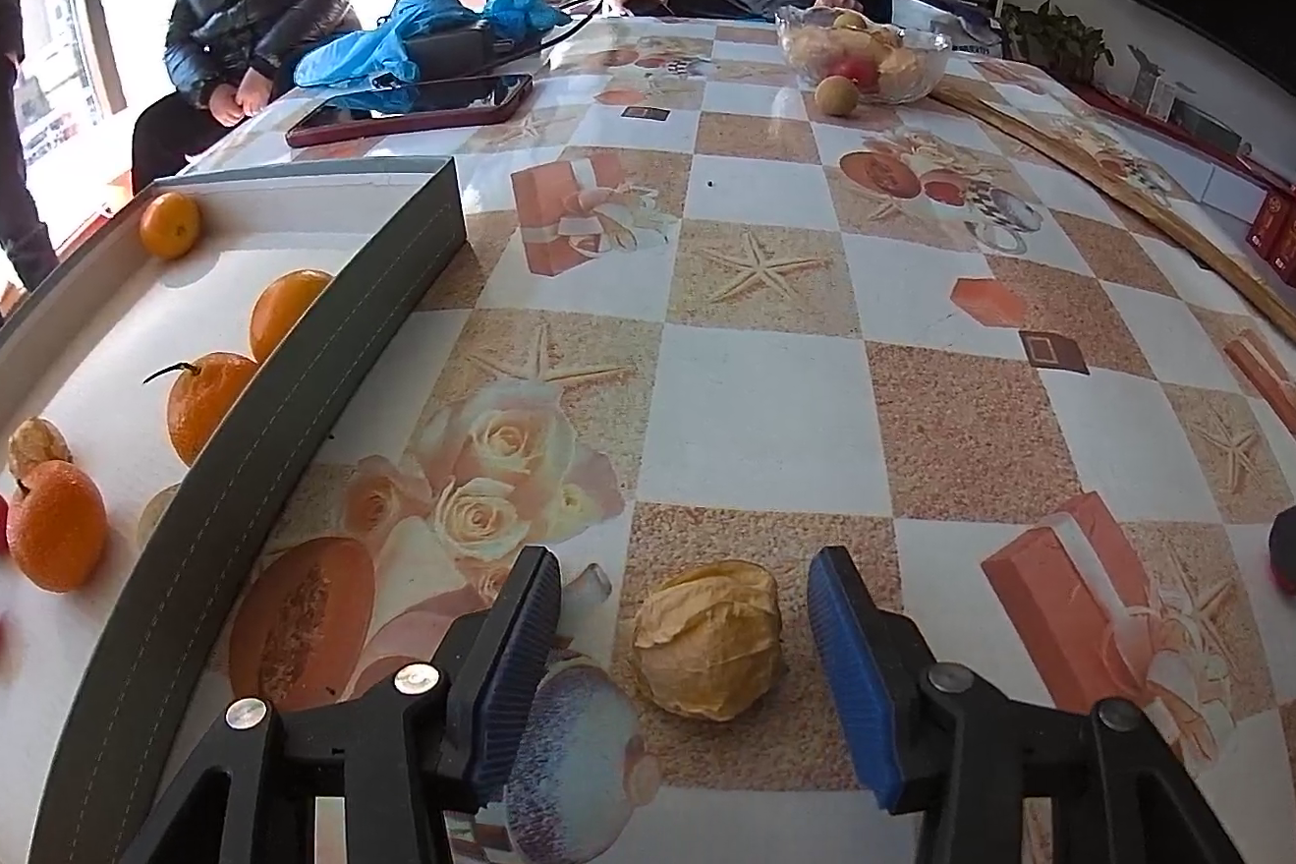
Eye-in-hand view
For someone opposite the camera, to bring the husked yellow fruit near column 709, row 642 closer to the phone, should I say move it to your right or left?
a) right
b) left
a)

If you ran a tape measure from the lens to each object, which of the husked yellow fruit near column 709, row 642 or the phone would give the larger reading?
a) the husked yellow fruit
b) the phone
b)

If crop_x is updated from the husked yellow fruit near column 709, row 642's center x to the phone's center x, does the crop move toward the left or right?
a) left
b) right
a)

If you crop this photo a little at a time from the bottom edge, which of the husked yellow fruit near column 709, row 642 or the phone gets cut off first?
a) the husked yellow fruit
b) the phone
a)

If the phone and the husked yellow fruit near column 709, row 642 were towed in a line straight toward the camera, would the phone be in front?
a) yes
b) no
b)

